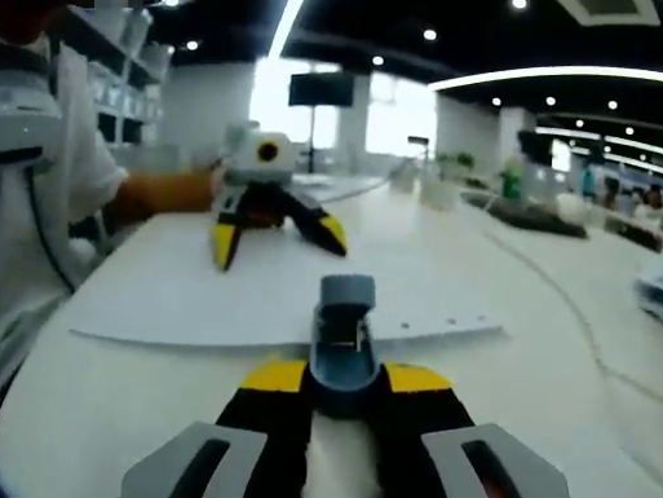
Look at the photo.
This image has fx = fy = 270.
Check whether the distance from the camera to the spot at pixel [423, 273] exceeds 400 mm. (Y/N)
N
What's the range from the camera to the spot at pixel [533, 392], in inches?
4.0 in
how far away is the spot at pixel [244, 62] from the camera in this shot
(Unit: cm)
367.6 cm
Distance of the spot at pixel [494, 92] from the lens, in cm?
432.2 cm
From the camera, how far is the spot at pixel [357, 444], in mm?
89 mm
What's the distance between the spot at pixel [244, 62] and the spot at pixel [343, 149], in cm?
233.1 cm
